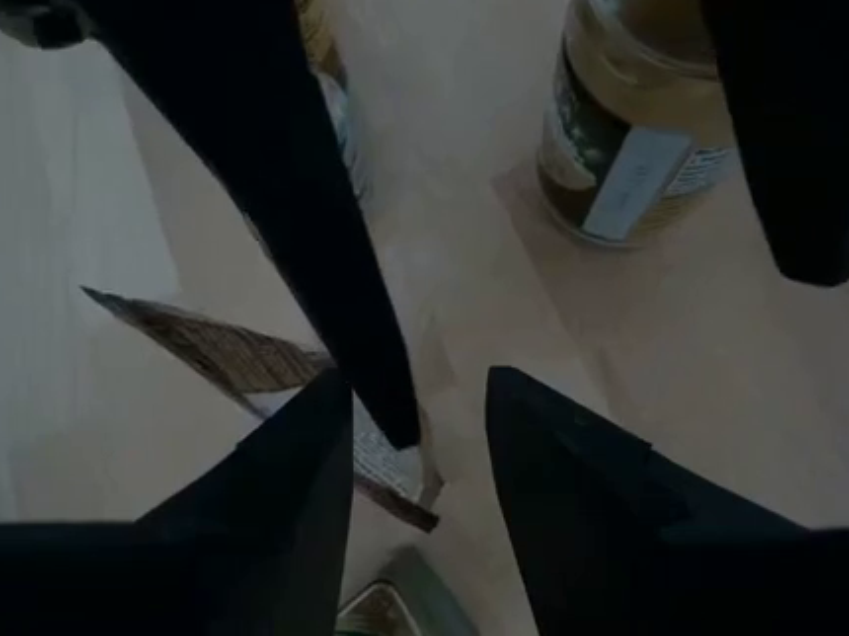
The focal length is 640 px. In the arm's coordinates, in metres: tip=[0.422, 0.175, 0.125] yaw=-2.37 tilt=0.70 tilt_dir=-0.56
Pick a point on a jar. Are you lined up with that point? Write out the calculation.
Jar: at (636, 153)
Spot straight below the gripper: (419, 392)
Offset right in the picture ≈ 0.053 m
Offset up in the picture ≈ 0.066 m
Picture right, in the arm's axes = (cos(yaw), sin(yaw)) = (cos(-2.37), sin(-2.37)) = (-0.717, -0.697)
Picture up, in the arm's axes = (-sin(yaw), cos(yaw)) = (0.697, -0.717)
Move = offset right · picture right + offset up · picture up = 0.053 · (-0.717, -0.697) + 0.066 · (0.697, -0.717) = (0.008, -0.084) m
Goal = tip + move = (0.422, 0.175) + (0.008, -0.084) = (0.430, 0.091) m
Length of the move = √(0.008² + (-0.084)²) = 0.084 m
Lined up (within 0.02 m)? 0.084 ≥ 0.02, so no
